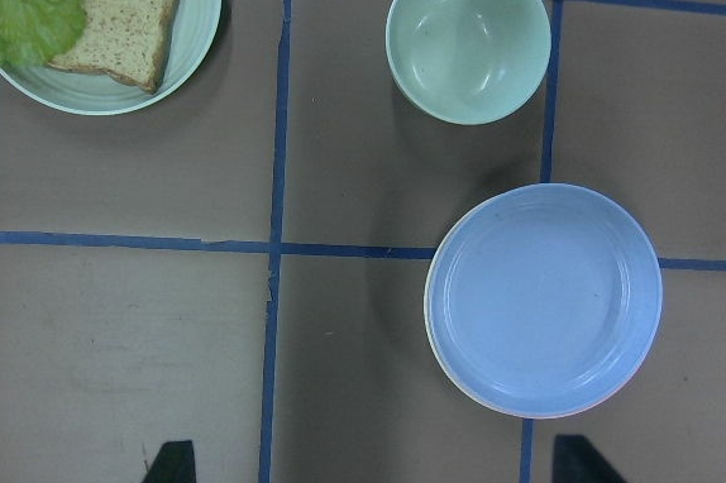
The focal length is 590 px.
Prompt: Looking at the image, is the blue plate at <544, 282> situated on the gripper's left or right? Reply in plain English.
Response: Easy: right.

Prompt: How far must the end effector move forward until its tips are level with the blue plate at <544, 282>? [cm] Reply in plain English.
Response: Approx. 37.3cm.

